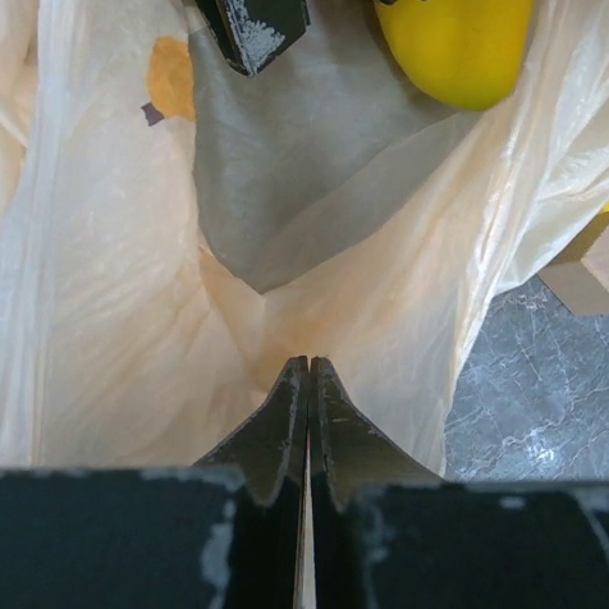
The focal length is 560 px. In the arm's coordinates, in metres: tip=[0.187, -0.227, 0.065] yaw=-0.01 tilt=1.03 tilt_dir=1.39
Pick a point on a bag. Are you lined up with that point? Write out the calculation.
Bag: pixel (257, 224)
Spot straight below the gripper: (269, 373)
Offset right in the picture ≈ -0.006 m
Offset up in the picture ≈ 0.055 m
Picture right, in the arm's axes = (cos(yaw), sin(yaw)) = (cos(-0.01), sin(-0.01)) = (1.000, -0.010)
Picture up, in the arm's axes = (-sin(yaw), cos(yaw)) = (0.010, 1.000)
Move = offset right × picture right + offset up × picture up = -0.006 × (1.000, -0.010) + 0.055 × (0.010, 1.000) = (-0.005, 0.055) m
Goal = tip + move = (0.187, -0.227) + (-0.005, 0.055) = (0.182, -0.172) m
Length of the move = √((-0.005)² + 0.055²) = 0.055 m
Lined up (within 0.02 m)? 0.055 ≥ 0.02, so no
